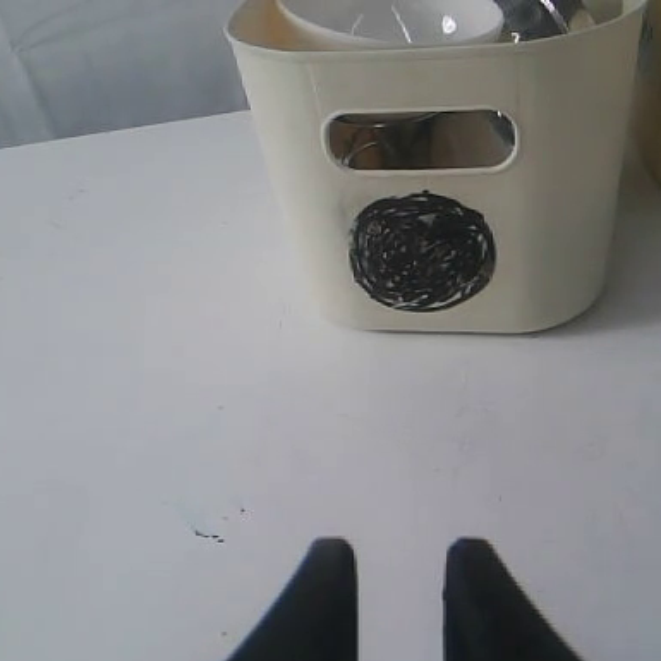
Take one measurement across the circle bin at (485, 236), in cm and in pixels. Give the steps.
Physical size ≈ 15.7 cm
Edge pixels: (266, 166), (620, 166)
Apparent size = 620 − 266 = 354 px
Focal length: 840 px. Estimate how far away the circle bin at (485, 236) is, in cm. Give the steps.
Depth = focal length × physical size ÷ apparent size = 840 × 15.7 ÷ 354 = 37.3 cm
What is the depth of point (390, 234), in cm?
38.3
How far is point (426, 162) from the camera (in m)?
0.391
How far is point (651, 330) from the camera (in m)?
0.416
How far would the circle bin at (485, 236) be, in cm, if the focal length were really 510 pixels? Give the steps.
Depth = focal length × physical size ÷ apparent size = 510 × 15.7 ÷ 354 = 22.6 cm
